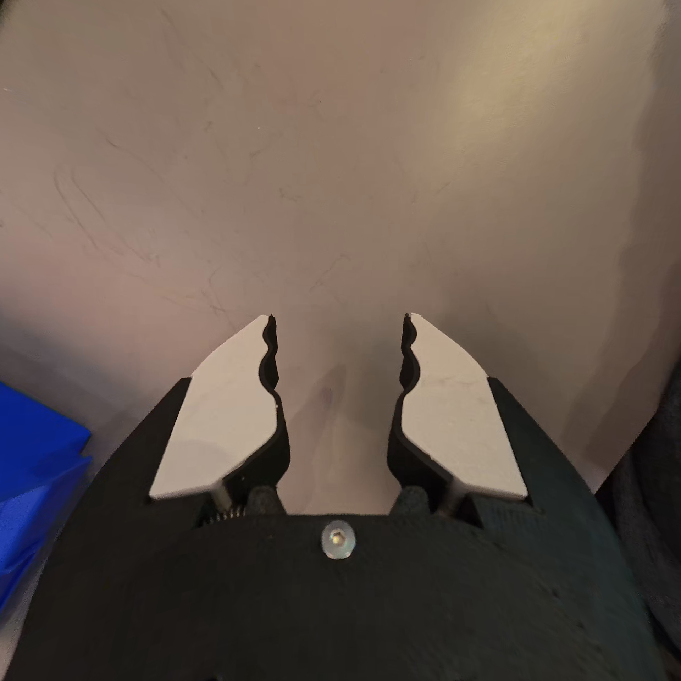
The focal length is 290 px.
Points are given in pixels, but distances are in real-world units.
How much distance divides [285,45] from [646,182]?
251mm

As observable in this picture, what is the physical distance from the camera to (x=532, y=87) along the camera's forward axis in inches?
7.15

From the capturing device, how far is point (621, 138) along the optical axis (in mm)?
189

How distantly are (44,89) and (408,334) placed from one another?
251 mm

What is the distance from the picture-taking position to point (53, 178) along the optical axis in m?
0.17

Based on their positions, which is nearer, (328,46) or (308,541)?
(308,541)

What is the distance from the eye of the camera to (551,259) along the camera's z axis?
7.76 inches

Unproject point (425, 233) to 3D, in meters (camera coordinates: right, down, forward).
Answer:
(0.057, -0.071, 0.190)

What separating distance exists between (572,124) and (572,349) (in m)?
0.15

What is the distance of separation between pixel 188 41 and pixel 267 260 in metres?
0.13

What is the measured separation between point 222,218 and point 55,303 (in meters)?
0.12

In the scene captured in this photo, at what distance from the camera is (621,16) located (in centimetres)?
17.9

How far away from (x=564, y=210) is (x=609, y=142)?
0.05 meters

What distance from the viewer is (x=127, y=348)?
0.19 metres

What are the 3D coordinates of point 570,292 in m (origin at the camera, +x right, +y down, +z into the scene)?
(0.161, -0.034, 0.201)

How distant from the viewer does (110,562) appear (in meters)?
0.05

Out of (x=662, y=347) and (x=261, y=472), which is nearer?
(x=261, y=472)

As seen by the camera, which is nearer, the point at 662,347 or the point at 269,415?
the point at 269,415

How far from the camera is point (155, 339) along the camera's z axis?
0.19 m

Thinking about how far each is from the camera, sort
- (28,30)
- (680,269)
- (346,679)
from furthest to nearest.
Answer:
(680,269) → (28,30) → (346,679)

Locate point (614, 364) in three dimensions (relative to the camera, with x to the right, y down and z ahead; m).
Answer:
(0.201, 0.018, 0.210)

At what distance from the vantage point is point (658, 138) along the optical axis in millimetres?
190

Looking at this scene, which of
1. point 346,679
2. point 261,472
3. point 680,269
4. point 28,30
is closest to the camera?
point 346,679
